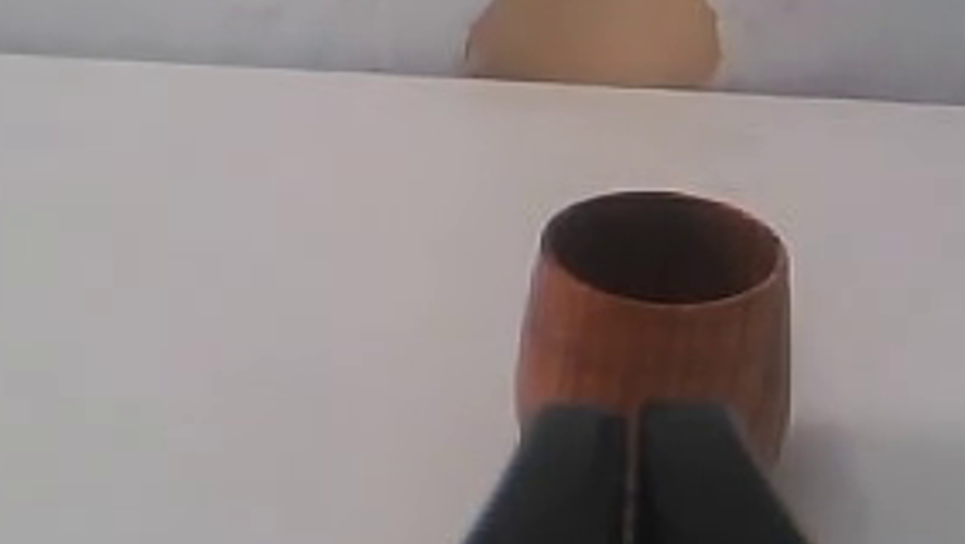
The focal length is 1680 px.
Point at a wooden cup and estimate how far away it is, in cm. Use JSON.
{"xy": [624, 326], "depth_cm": 42.0}
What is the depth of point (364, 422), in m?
0.498
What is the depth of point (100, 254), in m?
0.584
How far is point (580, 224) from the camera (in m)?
0.467
